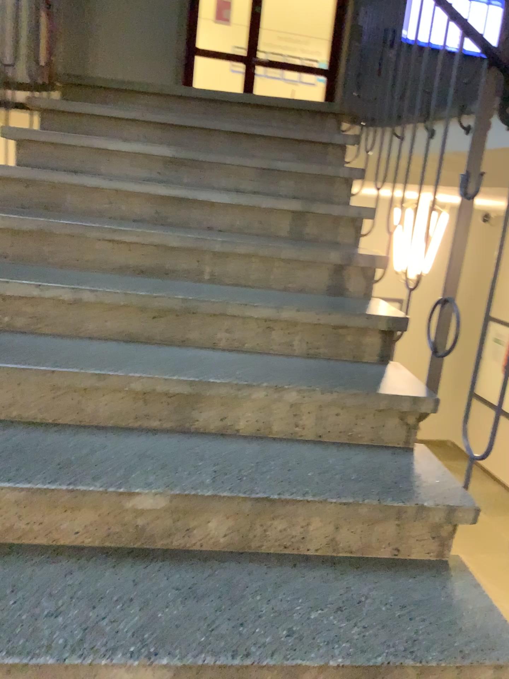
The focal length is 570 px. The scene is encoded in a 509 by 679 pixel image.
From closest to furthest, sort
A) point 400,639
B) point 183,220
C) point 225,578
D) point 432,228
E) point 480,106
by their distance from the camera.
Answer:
point 400,639, point 225,578, point 480,106, point 432,228, point 183,220

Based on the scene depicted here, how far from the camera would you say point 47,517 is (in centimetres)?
128

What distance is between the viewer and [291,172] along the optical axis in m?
2.57

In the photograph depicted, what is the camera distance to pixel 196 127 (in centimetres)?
281

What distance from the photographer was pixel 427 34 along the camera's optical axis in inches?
72.8

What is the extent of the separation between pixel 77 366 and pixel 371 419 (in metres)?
0.82

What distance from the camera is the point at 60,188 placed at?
2.23m

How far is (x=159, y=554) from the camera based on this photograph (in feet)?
4.29

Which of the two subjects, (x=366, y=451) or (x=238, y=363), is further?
(x=238, y=363)

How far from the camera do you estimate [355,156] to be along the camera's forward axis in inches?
118

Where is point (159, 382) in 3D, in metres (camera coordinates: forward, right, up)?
(1.51, -0.25, -0.13)

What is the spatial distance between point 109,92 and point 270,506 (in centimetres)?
269

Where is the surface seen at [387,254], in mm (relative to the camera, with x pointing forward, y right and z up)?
(2195, 519, 300)

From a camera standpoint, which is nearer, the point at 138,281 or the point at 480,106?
the point at 480,106

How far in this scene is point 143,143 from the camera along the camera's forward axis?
264 cm

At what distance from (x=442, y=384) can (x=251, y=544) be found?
671 mm

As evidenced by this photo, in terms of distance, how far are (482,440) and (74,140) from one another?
2163 millimetres

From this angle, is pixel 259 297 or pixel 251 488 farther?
pixel 259 297

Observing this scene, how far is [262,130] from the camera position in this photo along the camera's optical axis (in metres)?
2.85

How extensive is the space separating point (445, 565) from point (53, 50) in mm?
2939

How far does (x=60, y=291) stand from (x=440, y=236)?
1170 millimetres

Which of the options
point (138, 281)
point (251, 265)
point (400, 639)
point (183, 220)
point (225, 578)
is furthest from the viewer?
point (183, 220)

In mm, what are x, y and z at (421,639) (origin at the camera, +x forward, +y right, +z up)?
(1127, 335, -612)
